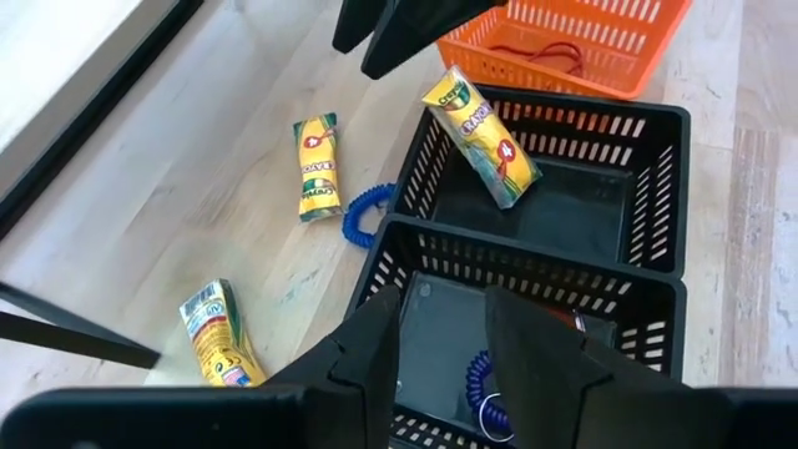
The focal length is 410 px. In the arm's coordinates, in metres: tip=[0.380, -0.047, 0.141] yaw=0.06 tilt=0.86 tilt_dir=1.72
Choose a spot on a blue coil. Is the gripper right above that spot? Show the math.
Blue coil: at (480, 374)
Where the gripper would land: (447, 381)
Error right in the image: about 0.018 m
Error up in the image: about 0.002 m
Image right, in the arm's axes = (cos(yaw), sin(yaw)) = (cos(0.06), sin(0.06)) = (0.998, 0.060)
Image up, in the arm's axes = (-sin(yaw), cos(yaw)) = (-0.060, 0.998)
Move = error right * image right + error up * image up = 0.018 * (0.998, 0.060) + 0.002 * (-0.060, 0.998) = (0.018, 0.003) m
New position = tip + move = (0.380, -0.047) + (0.018, 0.003) = (0.398, -0.044) m
Distance to move = sqrt(0.018^2 + 0.003^2) = 0.018 m
Lined up (within 0.02 m)? 0.018 < 0.02, so yes
